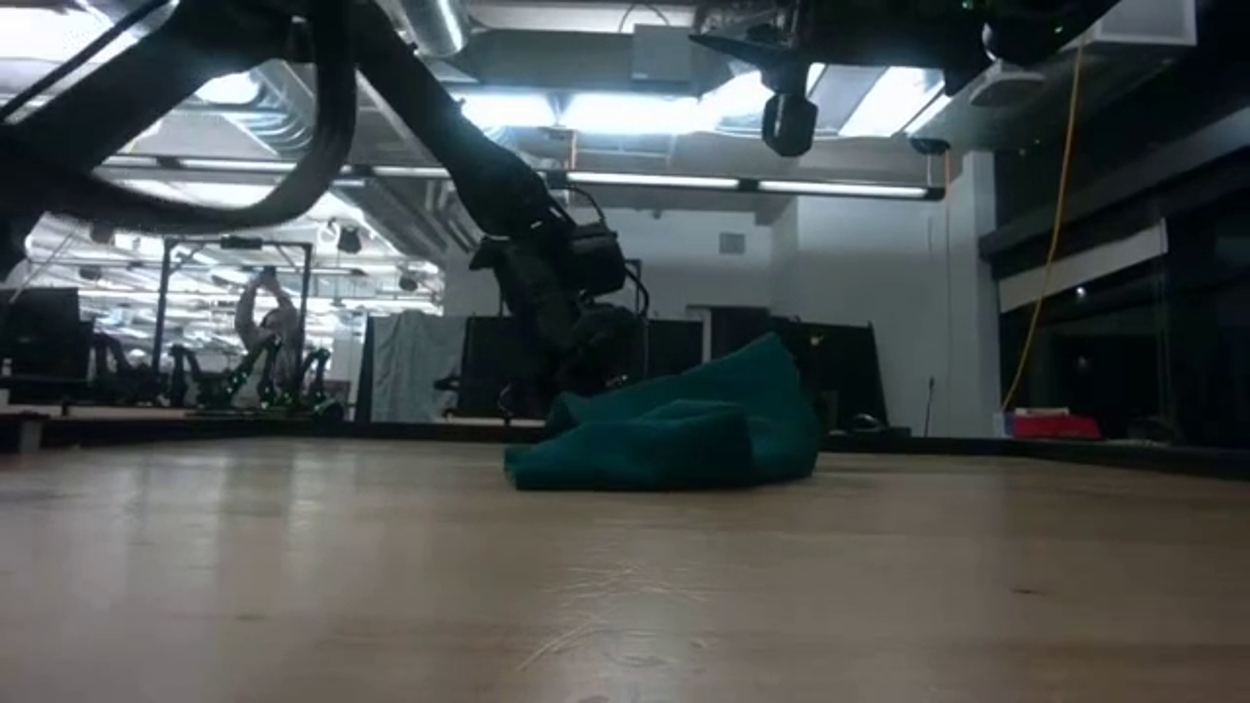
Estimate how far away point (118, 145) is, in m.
0.447
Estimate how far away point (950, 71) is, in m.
0.485
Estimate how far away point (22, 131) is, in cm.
40.3
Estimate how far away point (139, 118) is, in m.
0.440
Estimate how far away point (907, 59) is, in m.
0.472
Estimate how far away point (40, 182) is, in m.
0.407
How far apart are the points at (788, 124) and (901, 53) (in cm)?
9.3
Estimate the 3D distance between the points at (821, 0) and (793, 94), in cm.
6.6
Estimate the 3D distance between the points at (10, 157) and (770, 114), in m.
0.527
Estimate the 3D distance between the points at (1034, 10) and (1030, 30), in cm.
1.3
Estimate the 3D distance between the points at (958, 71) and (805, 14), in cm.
12.3
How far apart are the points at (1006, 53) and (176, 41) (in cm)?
60.5
